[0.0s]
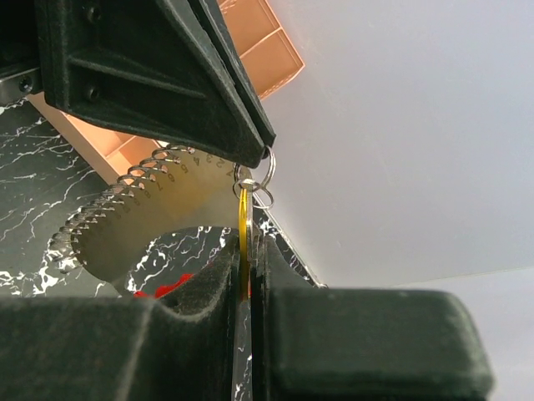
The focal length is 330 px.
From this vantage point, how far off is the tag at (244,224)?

About 0.126 meters.

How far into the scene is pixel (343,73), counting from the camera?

I'd say 0.635 meters.

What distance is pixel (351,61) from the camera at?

Around 0.619 meters.

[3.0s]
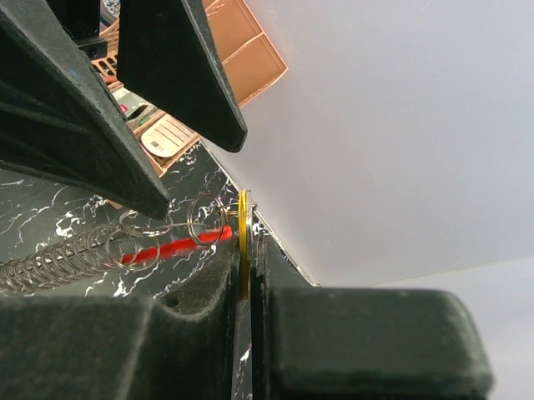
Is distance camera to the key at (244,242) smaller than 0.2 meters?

yes

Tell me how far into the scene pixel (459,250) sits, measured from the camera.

I'd estimate 0.735 meters.

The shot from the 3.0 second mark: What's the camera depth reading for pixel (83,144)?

It's 0.104 meters away.

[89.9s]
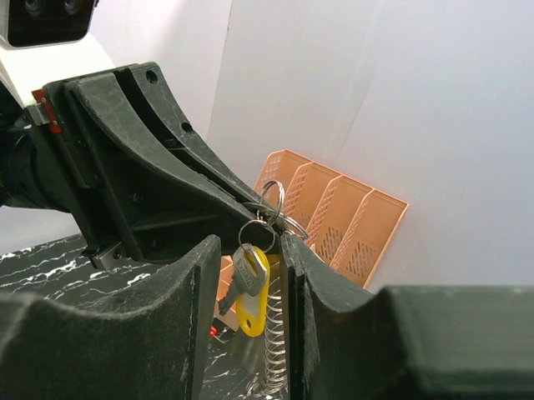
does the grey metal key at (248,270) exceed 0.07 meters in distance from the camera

yes

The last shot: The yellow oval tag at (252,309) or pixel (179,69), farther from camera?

Probably pixel (179,69).

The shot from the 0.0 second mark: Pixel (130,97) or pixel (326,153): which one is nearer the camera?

It looks like pixel (130,97) is nearer.

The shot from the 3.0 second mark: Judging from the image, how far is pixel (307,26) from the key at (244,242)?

That's roughly 0.607 meters.

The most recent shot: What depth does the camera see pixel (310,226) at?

0.737 meters or so.

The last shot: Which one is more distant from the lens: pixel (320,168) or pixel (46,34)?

Pixel (320,168) lies farther out.

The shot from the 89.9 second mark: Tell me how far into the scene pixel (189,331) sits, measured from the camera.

0.087 meters or so.

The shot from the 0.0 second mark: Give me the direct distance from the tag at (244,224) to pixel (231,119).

About 0.042 meters apart.

